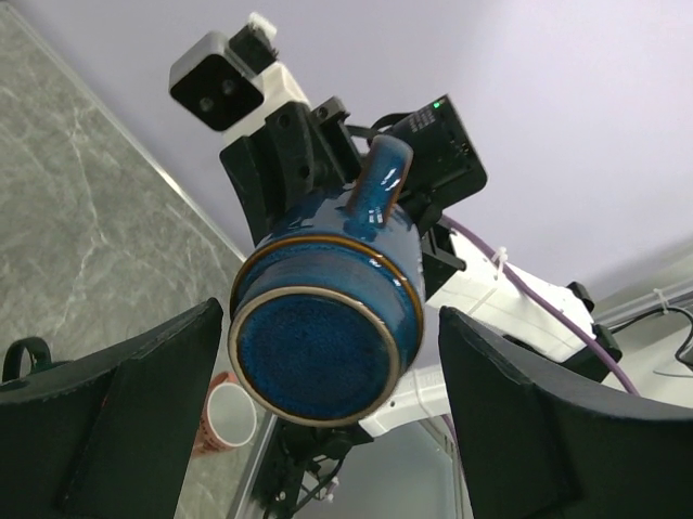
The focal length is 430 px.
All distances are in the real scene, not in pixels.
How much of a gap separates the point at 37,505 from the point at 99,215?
22.20 inches

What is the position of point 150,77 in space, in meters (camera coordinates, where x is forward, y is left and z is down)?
(0.673, 0.314, -0.291)

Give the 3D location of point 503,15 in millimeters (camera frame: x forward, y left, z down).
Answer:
(574, -214, -332)

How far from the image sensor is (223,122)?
25.6cm

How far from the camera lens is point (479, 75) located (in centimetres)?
61.5

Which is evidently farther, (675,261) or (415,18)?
(675,261)

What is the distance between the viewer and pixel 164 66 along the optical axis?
662 mm

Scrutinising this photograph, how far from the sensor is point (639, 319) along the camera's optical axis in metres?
0.726

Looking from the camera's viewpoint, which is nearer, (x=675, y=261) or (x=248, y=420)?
(x=248, y=420)

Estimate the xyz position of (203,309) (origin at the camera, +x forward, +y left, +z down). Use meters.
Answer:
(0.135, 0.046, 0.016)

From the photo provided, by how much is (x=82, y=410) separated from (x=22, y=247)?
1.588 ft

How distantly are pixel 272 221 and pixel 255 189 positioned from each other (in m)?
0.023

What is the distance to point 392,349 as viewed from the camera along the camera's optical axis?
11.2cm

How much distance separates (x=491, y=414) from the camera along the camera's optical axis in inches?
3.70

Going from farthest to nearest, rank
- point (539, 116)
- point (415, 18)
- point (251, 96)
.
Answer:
point (539, 116) → point (415, 18) → point (251, 96)

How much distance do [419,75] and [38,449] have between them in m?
0.656

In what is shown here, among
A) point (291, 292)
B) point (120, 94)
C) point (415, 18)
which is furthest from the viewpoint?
point (120, 94)

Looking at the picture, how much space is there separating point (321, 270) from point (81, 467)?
6.5 centimetres

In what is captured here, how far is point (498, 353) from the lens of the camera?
0.098 meters

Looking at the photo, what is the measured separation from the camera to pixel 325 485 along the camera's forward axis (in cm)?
60.6

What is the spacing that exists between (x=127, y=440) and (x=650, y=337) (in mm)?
877

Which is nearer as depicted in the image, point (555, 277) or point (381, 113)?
point (381, 113)

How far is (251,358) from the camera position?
120 mm
